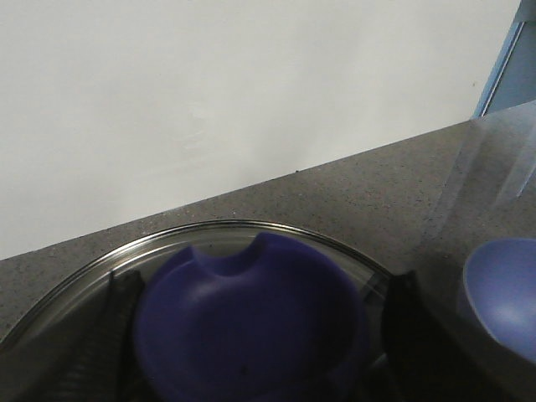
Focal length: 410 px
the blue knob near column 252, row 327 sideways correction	left: 0.4 cm
